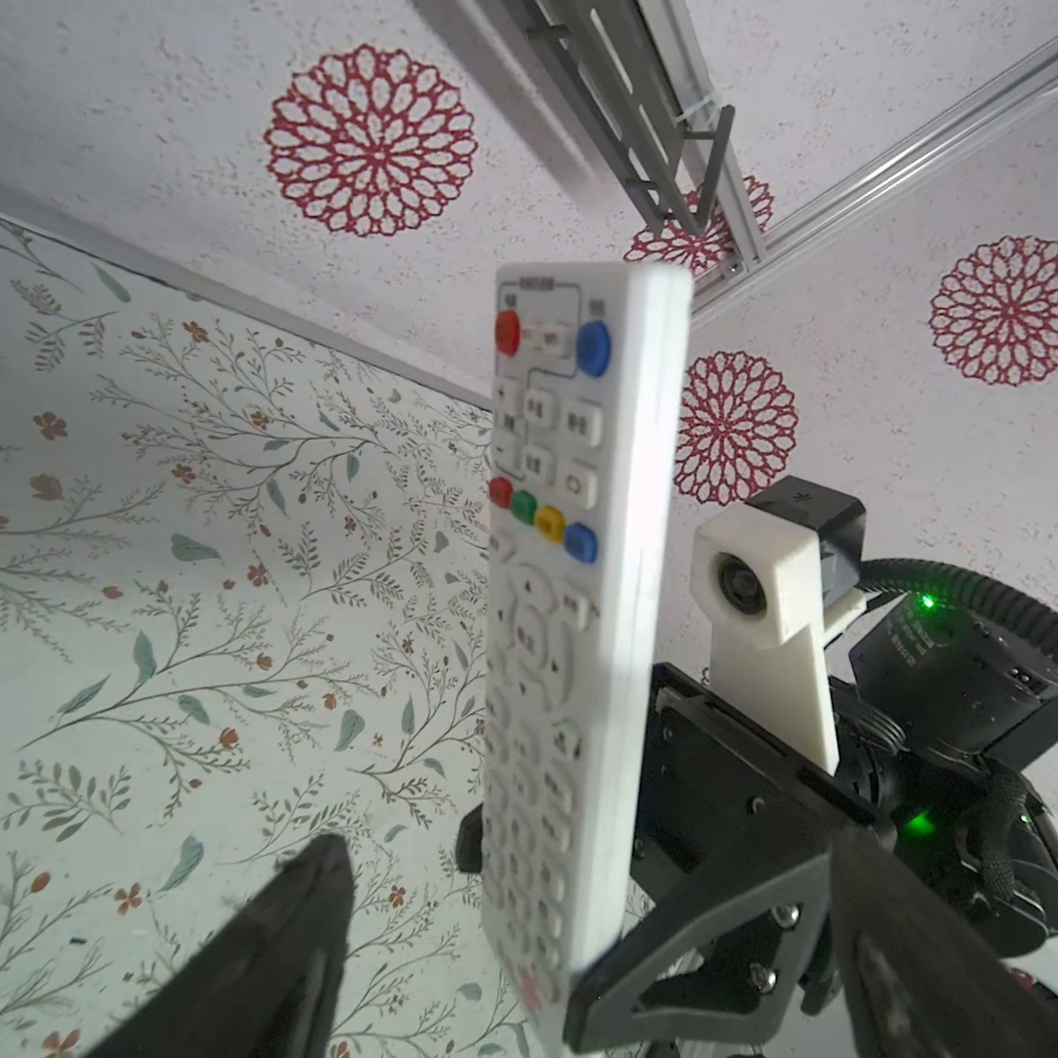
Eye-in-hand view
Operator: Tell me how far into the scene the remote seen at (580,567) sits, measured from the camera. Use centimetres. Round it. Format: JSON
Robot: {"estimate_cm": 11}
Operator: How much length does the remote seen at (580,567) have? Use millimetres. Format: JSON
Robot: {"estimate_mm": 151}
